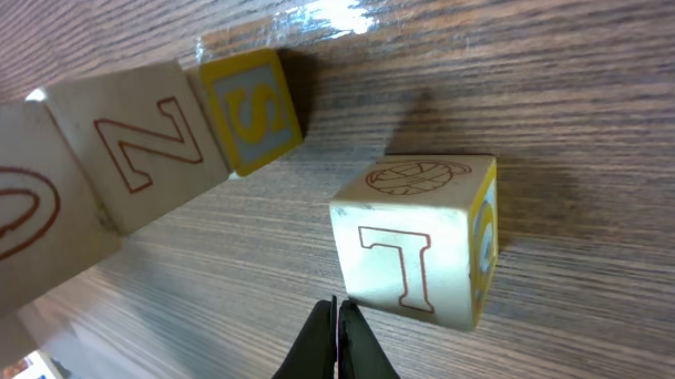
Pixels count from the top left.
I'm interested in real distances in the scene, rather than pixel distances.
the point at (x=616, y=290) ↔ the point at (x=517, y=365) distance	1.6 inches
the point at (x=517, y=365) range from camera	4.3 inches
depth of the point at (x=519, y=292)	3.9 inches
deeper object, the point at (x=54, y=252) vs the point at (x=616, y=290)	The point at (x=616, y=290)
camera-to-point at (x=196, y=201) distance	6.4 inches
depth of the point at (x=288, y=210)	5.2 inches
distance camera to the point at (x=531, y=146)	3.2 inches
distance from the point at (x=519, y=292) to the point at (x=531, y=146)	1.7 inches
